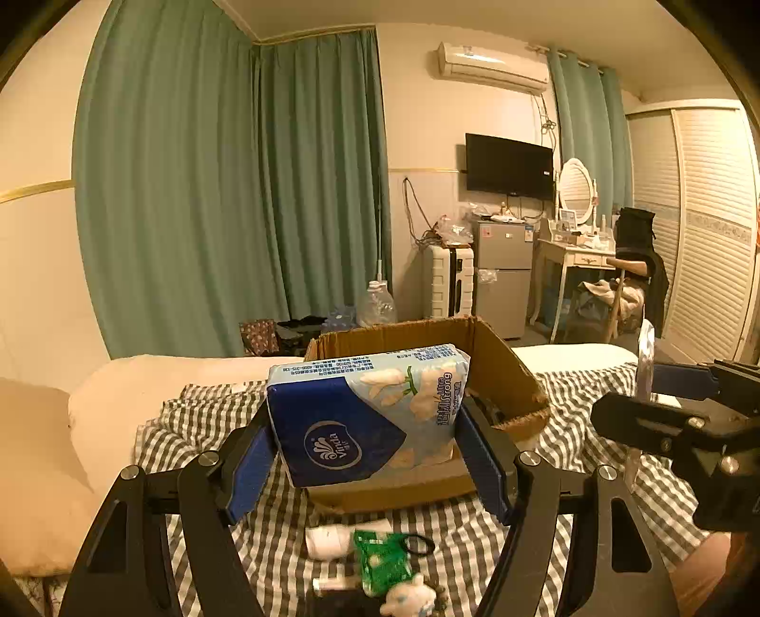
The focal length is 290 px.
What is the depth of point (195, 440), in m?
0.407
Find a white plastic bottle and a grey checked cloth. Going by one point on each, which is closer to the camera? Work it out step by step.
White plastic bottle: at (375, 307), depth ≈ 168.1 cm
Grey checked cloth: at (194, 423), depth ≈ 43.2 cm
Comparison: 43.2 < 168.1
Closer: grey checked cloth
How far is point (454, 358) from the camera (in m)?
0.105
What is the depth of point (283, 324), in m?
2.226
